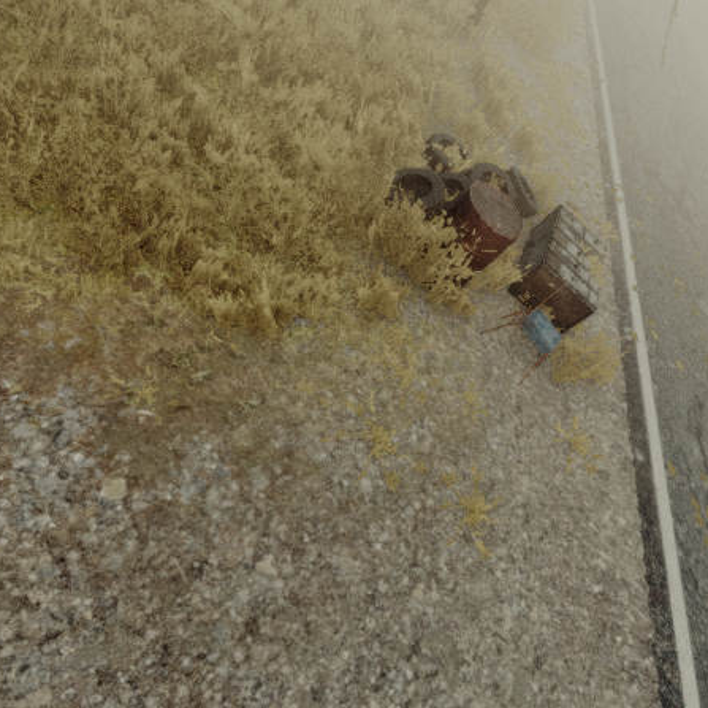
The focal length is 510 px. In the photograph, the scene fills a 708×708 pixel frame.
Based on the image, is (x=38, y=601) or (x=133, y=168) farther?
(x=133, y=168)

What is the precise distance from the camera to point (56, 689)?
2364mm

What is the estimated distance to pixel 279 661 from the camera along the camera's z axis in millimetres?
2645

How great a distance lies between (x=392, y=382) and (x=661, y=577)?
2.94 metres

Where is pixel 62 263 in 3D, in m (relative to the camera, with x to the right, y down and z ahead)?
(-1.72, -0.54, 3.27)

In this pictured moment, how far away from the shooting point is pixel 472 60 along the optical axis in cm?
750

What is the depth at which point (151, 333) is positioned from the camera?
338cm

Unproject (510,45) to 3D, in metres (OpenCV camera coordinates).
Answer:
(2.82, -5.45, 8.84)

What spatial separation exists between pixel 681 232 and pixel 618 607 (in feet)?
23.0

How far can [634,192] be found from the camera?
26.5 ft

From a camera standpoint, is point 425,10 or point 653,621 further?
point 425,10

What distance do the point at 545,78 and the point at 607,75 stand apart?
10.2 ft

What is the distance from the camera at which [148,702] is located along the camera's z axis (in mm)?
2408

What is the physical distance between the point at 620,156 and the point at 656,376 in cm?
498

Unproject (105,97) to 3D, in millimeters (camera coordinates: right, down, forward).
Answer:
(-1720, -1805, 3845)

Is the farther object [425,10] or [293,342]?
[425,10]

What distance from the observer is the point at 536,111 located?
7992 mm

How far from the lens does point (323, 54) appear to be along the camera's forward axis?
5574 millimetres

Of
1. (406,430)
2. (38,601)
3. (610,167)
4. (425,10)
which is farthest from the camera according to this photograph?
(610,167)

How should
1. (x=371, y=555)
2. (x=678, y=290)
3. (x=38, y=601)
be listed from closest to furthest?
(x=38, y=601)
(x=371, y=555)
(x=678, y=290)

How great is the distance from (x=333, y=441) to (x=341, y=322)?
1004mm

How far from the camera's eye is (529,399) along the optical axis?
4559mm

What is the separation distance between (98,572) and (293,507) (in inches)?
40.0
